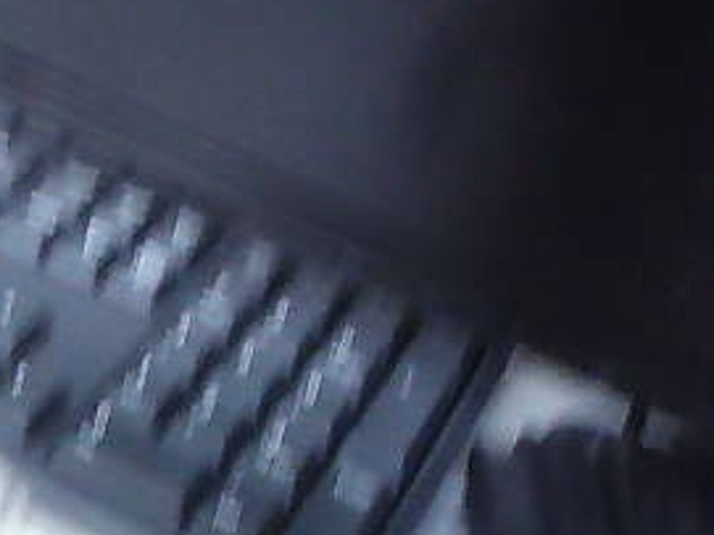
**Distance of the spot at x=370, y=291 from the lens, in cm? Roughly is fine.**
34 centimetres

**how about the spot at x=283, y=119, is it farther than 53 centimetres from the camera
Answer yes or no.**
no

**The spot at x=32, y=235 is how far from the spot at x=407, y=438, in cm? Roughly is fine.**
12 centimetres

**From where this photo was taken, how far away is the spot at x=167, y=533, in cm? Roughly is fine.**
27 centimetres

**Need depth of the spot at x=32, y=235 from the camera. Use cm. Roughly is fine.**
33 centimetres

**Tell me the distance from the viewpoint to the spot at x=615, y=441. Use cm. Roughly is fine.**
30 centimetres

